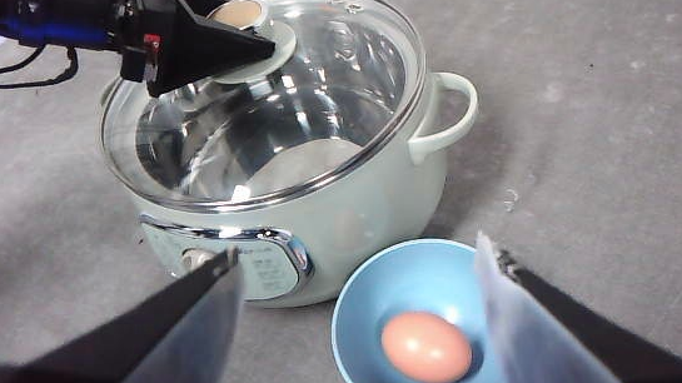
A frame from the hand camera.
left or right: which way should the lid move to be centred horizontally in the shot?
right

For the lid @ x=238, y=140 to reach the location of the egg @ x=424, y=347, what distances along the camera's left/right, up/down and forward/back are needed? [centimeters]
right: 15.3, then down: 13.3, then back: 15.6

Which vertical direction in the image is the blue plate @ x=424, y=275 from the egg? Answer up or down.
up

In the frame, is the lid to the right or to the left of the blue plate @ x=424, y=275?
left

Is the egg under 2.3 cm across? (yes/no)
no

